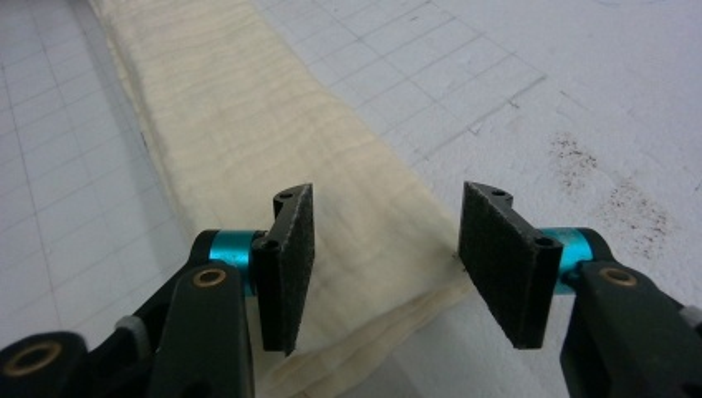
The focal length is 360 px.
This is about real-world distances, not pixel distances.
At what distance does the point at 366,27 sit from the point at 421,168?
3.71 inches

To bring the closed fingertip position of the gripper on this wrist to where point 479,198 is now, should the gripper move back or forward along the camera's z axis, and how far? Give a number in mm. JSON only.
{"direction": "back", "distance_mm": 24}

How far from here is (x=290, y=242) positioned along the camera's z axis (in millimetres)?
75

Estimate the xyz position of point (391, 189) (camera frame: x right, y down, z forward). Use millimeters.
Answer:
(14, -3, 120)

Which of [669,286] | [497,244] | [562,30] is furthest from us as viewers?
[562,30]

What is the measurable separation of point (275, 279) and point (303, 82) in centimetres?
12.1

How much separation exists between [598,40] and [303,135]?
14.6 centimetres

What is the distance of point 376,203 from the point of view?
11.7cm

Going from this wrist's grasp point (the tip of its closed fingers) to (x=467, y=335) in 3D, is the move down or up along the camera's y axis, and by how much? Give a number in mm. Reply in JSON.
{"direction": "down", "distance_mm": 35}

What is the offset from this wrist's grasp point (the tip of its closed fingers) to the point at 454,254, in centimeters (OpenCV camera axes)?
(2.0, 0.9, -1.1)

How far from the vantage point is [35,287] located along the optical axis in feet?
0.43

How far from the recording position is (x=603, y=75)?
15.7 centimetres

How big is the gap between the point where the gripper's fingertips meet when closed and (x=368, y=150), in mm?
35

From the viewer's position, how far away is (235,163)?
14.0 centimetres

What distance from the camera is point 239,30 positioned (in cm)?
19.1

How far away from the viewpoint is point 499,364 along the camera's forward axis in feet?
0.34

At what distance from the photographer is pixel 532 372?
10.2 centimetres

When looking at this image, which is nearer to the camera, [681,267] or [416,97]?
[681,267]

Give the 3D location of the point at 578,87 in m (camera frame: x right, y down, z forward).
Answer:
(0.099, -0.048, 0.155)

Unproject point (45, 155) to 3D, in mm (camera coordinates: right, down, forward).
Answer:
(-141, -20, 165)

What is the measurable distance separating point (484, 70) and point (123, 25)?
191 mm

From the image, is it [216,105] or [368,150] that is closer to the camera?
[368,150]

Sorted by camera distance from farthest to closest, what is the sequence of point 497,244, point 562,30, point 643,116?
1. point 562,30
2. point 643,116
3. point 497,244

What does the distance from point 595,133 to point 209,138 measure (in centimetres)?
15.6

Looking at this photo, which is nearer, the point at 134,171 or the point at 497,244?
the point at 497,244

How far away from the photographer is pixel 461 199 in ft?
0.43
